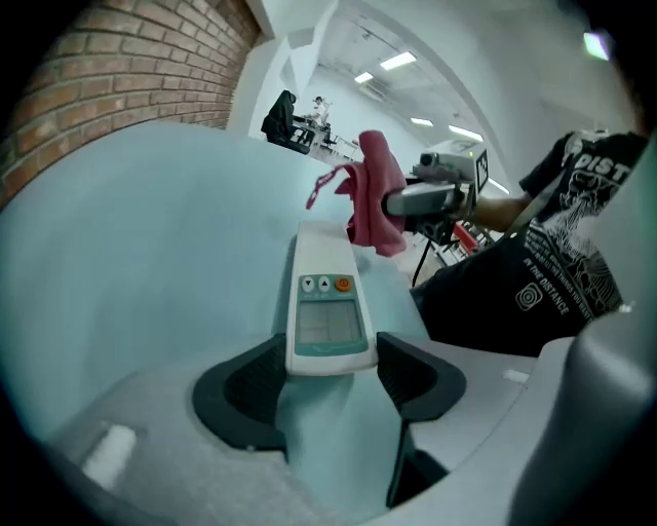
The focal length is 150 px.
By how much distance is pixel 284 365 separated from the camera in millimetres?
76

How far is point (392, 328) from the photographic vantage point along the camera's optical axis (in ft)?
0.510

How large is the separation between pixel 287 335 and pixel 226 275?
7.6 centimetres

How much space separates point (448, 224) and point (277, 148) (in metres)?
0.518

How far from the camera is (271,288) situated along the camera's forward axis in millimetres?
128

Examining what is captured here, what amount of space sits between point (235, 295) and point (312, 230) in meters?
0.084

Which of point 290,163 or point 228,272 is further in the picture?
point 290,163

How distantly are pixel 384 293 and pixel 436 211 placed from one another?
4.60 inches

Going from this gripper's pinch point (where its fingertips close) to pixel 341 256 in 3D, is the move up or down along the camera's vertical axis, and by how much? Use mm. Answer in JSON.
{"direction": "up", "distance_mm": 55}

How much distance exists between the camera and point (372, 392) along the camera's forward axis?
0.328 ft

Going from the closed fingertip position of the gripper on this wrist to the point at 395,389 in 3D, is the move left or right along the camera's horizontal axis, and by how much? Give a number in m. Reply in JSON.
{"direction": "right", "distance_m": 0.025}

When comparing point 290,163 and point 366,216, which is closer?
point 366,216

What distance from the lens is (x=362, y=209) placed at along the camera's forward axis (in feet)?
0.478

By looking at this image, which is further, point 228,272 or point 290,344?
point 228,272

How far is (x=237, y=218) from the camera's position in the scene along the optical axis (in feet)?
0.529

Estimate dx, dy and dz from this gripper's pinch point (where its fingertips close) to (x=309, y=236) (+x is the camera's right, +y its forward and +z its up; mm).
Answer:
(-27, 23, 72)

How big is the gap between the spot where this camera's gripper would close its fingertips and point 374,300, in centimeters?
7.5

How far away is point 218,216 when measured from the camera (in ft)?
0.492

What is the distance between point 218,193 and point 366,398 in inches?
10.99

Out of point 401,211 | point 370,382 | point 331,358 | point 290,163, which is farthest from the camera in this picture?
point 290,163

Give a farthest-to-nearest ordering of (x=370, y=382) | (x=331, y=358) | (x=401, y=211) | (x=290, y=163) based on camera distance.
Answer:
(x=290, y=163) > (x=401, y=211) > (x=370, y=382) > (x=331, y=358)

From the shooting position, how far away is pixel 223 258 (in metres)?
0.123

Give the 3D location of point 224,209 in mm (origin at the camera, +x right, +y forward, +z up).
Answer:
(-130, 161, 59)

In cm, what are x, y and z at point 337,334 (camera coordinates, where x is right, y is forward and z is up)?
(0.3, 8.5, -4.5)

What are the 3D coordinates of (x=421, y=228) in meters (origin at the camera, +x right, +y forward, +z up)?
(0.134, 0.212, 0.044)

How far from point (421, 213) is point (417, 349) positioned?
142 mm

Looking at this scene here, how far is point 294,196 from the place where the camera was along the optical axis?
25.1 cm
